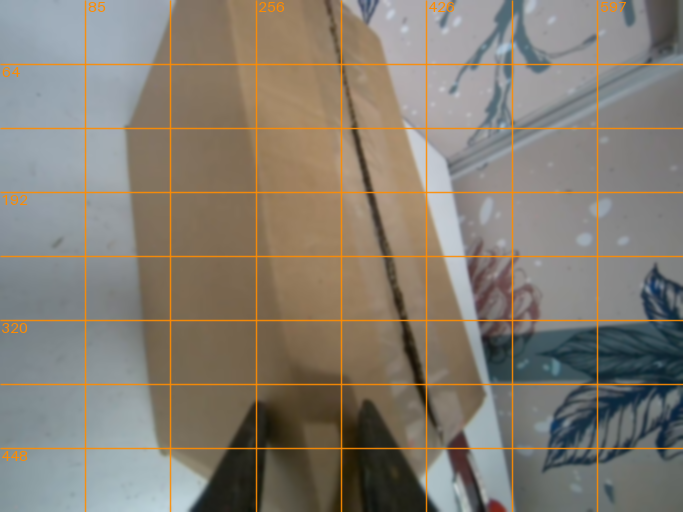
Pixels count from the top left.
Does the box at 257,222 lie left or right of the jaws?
Going by the photo, left.
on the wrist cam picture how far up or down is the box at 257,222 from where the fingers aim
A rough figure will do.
Estimate: 5cm up.
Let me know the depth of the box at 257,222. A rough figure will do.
Maybe 9cm.
